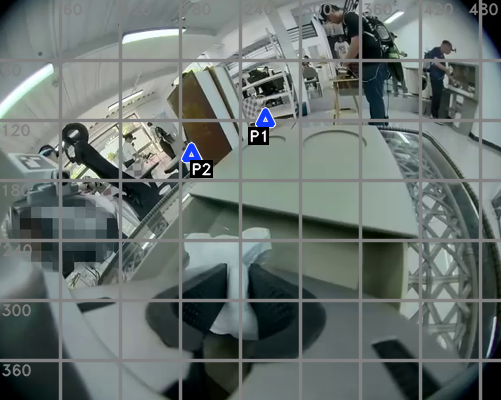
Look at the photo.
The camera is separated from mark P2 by 696 millimeters.
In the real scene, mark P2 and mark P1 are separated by 2865 millimeters, point to point.
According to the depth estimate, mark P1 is 2873 millimeters from the camera.
